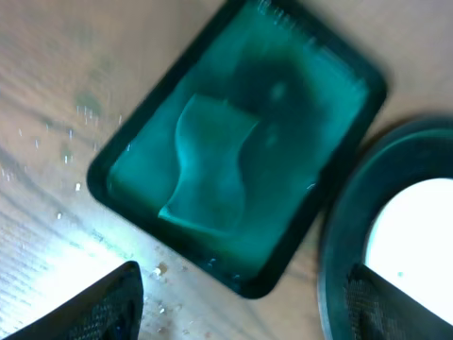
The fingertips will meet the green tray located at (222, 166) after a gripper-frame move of 22mm to the left, 58mm down and 203mm forward.
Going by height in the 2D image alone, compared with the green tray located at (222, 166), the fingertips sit lower.
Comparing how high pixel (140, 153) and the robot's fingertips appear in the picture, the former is higher.
